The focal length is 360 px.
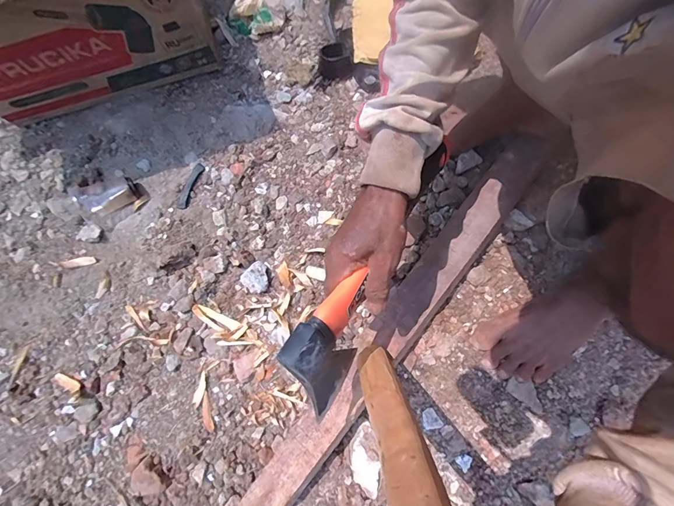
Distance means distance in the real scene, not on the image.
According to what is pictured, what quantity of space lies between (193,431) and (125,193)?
42.6cm

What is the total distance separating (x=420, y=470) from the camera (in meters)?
0.22

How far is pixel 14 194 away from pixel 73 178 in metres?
0.11

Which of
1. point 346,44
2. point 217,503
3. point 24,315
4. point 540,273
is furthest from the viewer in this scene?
point 346,44

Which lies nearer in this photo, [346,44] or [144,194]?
[144,194]

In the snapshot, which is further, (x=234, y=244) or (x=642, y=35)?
(x=234, y=244)

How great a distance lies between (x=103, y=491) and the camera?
50.0 cm

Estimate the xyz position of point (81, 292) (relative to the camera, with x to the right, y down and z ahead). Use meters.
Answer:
(-0.432, 0.067, 0.604)

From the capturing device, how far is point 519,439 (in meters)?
0.47

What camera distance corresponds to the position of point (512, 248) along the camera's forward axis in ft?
1.82

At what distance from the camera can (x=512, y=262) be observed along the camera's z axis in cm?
54.7

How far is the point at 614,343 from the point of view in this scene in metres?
0.51

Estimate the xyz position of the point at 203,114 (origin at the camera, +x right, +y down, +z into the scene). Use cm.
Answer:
(-26.1, -27.0, 69.7)

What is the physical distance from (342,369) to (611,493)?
0.817 feet

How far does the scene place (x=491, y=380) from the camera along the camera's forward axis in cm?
49.3

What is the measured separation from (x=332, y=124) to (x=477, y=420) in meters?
0.54

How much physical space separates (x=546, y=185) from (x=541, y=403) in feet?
1.11

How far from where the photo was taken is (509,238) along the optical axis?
559mm

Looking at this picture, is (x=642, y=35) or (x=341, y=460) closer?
(x=642, y=35)

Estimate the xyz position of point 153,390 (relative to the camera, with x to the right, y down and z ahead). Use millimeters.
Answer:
(-275, 206, 536)

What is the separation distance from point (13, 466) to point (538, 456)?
73.0 centimetres

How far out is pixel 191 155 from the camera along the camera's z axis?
0.68 m

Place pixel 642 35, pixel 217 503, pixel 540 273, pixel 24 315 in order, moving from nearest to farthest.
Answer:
pixel 642 35 → pixel 217 503 → pixel 540 273 → pixel 24 315
